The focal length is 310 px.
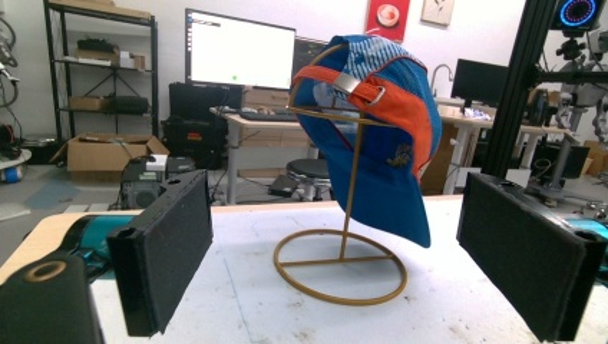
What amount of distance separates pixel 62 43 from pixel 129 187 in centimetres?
205.0

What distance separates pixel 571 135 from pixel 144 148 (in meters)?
3.531

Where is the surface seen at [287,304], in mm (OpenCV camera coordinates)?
(-14, 124, 287)

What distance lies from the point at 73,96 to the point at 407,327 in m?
3.298

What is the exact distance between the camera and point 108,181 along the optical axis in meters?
2.310

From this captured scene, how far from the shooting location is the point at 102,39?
263.5 cm

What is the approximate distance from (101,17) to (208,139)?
1.291 m

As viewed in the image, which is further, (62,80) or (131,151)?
(62,80)

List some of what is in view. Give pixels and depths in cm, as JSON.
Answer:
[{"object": "lit monitor", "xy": [240, 50], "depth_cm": 168.0}, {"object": "cap", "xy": [373, 136], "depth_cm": 38.0}, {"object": "stand", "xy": [342, 260], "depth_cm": 37.0}]

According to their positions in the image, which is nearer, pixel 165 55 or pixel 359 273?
pixel 359 273

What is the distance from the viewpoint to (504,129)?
1.369 m

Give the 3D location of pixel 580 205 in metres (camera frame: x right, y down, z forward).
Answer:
(2.603, 0.329, 2.890)

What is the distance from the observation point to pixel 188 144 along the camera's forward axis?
2701mm

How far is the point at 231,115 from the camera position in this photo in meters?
1.626

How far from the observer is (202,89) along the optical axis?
8.979ft

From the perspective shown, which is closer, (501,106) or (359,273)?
(359,273)

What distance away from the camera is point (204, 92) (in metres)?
2.742

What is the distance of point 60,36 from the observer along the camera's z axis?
8.293 feet
